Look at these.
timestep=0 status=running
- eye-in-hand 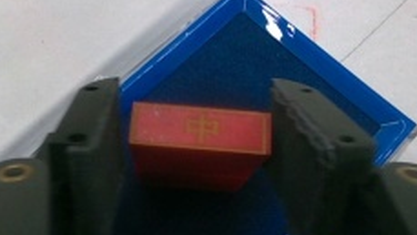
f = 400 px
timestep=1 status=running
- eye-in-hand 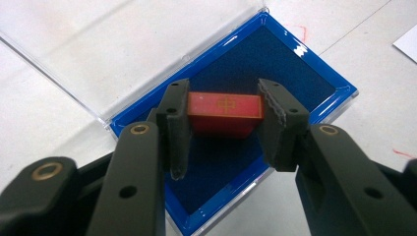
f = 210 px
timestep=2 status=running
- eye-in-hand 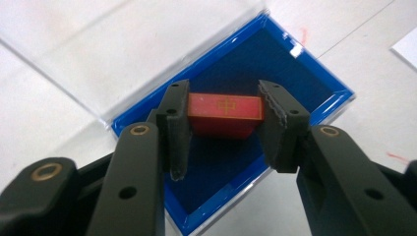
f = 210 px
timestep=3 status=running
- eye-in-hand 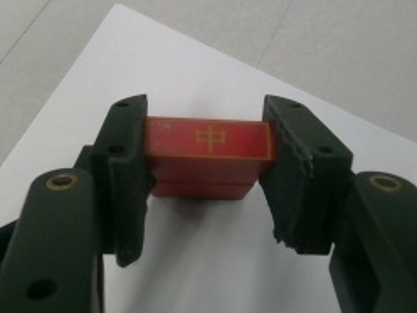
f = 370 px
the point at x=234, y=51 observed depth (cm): 15.1
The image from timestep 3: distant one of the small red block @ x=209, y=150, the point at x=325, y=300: point at x=325, y=300
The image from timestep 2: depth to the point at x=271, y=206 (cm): 13.1
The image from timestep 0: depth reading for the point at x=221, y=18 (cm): 15.2
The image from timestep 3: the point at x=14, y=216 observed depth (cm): 12.2
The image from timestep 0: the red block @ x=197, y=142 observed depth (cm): 9.7
